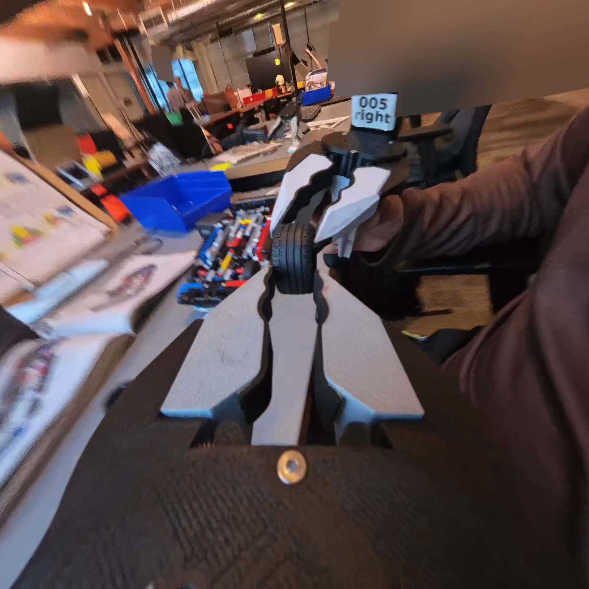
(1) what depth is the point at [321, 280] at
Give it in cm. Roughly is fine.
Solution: 12cm
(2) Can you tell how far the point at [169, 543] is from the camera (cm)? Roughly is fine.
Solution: 4cm
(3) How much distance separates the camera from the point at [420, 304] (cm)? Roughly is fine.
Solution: 114cm
